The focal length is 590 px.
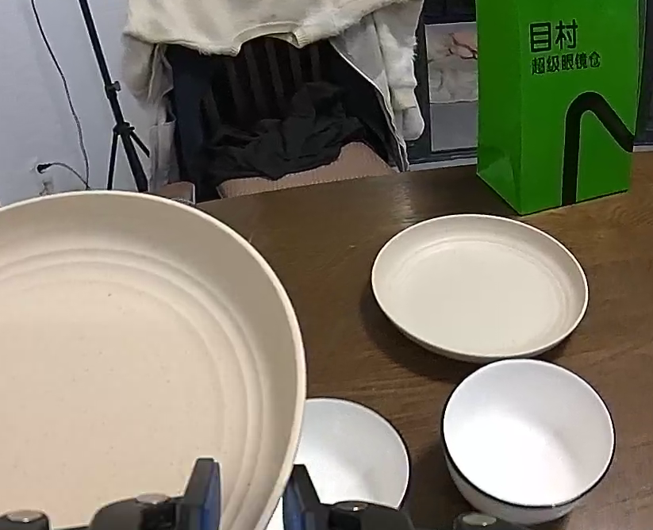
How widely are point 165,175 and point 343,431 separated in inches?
45.98

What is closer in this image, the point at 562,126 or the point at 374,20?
the point at 562,126

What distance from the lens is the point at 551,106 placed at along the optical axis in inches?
22.88

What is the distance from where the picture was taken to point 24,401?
170 mm

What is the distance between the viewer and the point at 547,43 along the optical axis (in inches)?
21.33

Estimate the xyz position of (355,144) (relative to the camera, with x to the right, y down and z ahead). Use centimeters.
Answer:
(7.1, -28.7, 138.3)

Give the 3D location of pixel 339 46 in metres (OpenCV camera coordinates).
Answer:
(0.040, -0.513, 1.322)

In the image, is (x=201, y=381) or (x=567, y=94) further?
(x=567, y=94)

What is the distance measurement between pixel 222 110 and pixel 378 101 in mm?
375

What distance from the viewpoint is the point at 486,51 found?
59.9cm

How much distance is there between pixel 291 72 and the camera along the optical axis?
4.471 ft

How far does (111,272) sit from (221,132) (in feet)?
3.983

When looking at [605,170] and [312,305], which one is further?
[605,170]

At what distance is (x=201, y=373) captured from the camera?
0.574ft

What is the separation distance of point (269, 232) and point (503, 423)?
358 millimetres

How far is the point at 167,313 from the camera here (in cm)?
18.9

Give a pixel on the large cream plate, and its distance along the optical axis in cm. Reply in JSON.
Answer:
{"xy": [42, 369], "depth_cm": 17.8}

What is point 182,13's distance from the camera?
1.198 m
